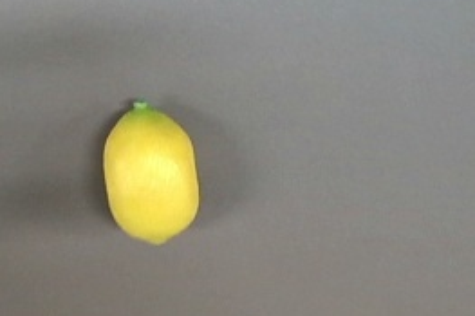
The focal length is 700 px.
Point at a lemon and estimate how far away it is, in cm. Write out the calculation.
Position in the image: (149, 154)
Opposite edges: (140, 101), (159, 242)
Size in the image = sqrt((159 - 140)^2 + (242 - 101)^2) = 142 px
Actual size ≈ 9.1 cm
Distance from the camera = focal length * actual size / size in the image = 700 * 9.1 / 142 = 44.9 cm
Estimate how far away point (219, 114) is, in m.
0.47
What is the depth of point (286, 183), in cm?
48.6
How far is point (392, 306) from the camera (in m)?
0.51
